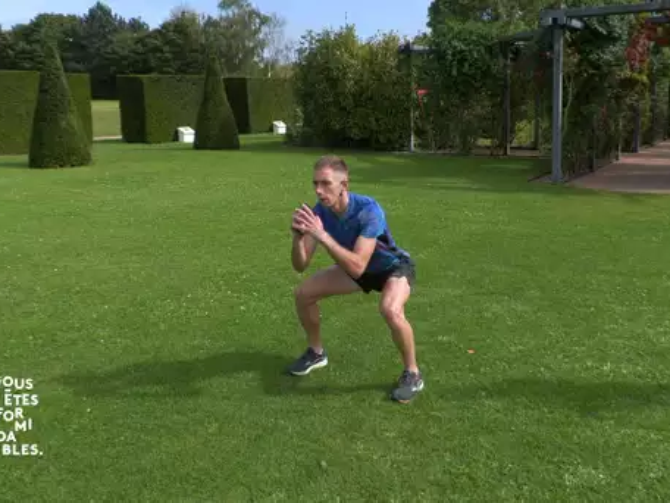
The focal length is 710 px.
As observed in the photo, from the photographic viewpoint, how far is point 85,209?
35.7 ft

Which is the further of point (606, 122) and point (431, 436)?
point (606, 122)

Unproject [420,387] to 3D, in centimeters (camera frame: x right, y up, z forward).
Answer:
(48, -76, 394)

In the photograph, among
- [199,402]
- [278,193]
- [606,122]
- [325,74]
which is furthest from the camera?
[325,74]

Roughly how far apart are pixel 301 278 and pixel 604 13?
896 centimetres

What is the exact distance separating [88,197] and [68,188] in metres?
1.40

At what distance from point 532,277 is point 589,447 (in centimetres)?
325

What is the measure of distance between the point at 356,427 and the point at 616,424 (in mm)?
1320

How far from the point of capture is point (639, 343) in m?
4.67

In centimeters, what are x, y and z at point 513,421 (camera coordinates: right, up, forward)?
(92, -87, 360)

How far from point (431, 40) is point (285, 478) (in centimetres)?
1754

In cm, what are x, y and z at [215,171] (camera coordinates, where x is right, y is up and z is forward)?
(-269, 181, 1602)

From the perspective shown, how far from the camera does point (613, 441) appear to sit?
3344mm

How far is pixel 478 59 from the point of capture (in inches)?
719

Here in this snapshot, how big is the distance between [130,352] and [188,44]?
62.5 m

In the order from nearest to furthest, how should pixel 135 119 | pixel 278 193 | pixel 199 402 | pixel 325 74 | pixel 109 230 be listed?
1. pixel 199 402
2. pixel 109 230
3. pixel 278 193
4. pixel 325 74
5. pixel 135 119

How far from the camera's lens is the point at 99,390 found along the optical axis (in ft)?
13.5

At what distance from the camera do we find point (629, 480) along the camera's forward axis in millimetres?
3022

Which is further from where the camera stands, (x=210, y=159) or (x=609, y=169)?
(x=210, y=159)

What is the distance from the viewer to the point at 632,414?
11.9 feet

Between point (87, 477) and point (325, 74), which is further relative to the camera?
point (325, 74)

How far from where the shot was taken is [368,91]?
2152 centimetres

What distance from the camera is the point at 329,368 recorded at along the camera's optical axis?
437cm
